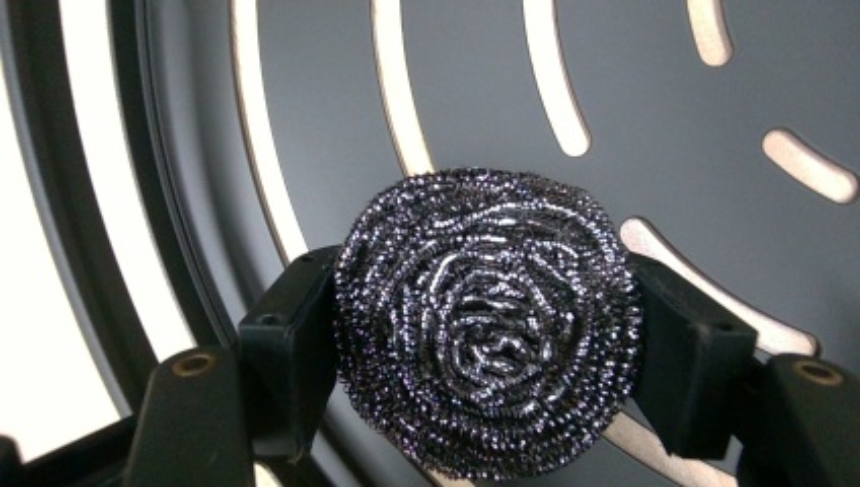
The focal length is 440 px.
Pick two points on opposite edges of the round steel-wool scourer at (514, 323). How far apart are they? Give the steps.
Actual size ~ 4.8 cm
Edge pixels: (337, 323), (639, 323)
Size in the image = 639 - 337 = 302 px
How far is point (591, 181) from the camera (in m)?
0.115
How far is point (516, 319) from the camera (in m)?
0.063
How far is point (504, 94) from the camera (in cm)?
11.7
